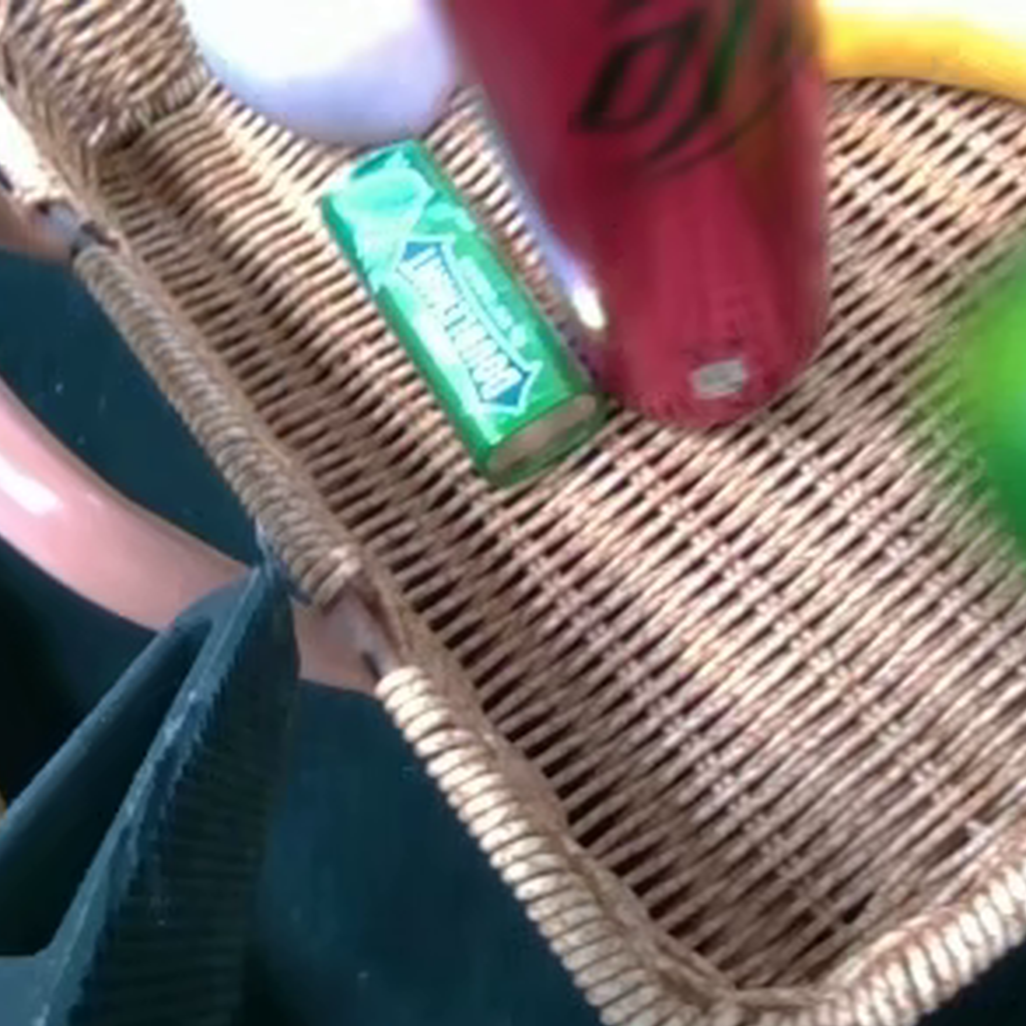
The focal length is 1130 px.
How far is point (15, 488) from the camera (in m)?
0.132
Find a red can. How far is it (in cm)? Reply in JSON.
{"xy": [660, 194], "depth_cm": 16.6}
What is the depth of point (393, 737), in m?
0.233
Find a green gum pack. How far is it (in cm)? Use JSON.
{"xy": [449, 313], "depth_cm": 22.9}
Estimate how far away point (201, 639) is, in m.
0.108
